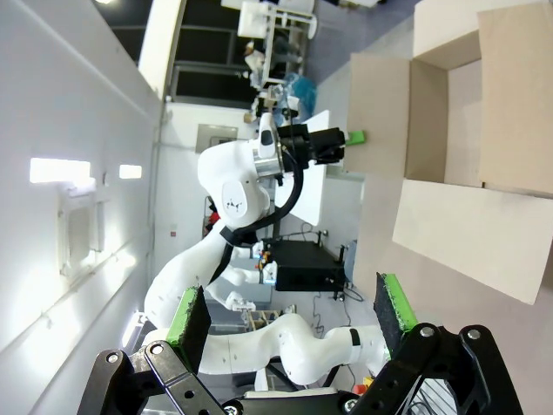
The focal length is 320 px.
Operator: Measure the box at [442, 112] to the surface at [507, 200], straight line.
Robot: 309 millimeters.
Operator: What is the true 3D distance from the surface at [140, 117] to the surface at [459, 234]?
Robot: 4071 millimeters.
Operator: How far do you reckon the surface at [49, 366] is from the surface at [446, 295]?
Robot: 2211 millimeters.
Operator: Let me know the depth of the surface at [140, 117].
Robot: 3737 millimeters.
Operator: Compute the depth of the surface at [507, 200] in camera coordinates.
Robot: 327 millimeters.
